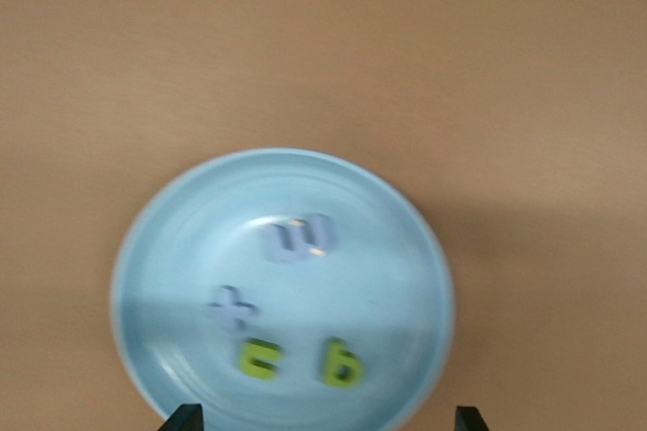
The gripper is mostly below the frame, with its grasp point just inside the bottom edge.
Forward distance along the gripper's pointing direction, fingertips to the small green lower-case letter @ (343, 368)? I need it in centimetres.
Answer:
12.1 centimetres.
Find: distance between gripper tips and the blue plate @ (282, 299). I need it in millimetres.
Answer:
124 millimetres.
